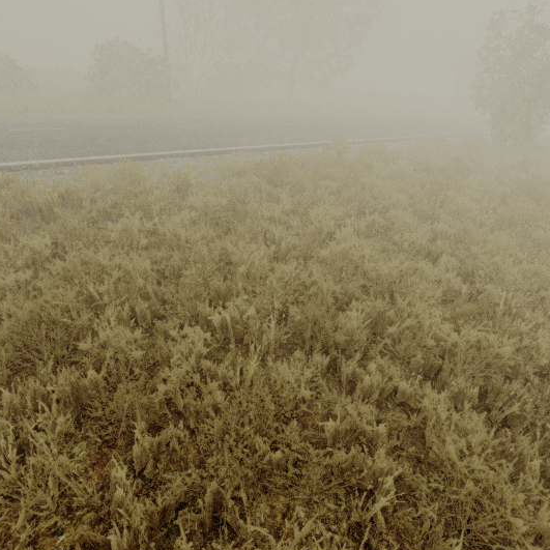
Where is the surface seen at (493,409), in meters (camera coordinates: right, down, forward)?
(1.92, 1.18, 3.01)

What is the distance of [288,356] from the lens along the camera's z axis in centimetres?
345

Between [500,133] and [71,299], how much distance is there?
19.6 meters

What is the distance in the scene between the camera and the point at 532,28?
1377cm

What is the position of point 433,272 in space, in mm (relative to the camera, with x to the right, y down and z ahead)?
(2220, -40, 4708)

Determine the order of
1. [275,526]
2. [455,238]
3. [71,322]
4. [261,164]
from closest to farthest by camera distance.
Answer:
[275,526] → [71,322] → [455,238] → [261,164]

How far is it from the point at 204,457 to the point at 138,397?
67 centimetres

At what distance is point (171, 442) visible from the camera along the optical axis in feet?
8.13

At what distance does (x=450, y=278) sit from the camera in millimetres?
4550

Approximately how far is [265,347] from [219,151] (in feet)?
27.2

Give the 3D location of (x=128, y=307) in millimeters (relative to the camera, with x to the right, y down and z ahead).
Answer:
(-1641, 352, 3696)

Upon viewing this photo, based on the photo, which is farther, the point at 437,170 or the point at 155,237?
the point at 437,170

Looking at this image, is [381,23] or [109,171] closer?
[109,171]

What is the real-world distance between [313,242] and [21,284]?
3822mm

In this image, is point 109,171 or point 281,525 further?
point 109,171

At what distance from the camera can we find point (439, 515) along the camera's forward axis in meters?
2.34

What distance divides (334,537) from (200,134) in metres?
12.1

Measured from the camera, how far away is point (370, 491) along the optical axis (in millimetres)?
2419

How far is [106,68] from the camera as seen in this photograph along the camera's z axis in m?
19.1

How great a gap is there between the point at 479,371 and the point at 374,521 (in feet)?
5.75

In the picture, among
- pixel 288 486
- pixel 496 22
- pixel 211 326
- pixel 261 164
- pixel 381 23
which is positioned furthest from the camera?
pixel 381 23
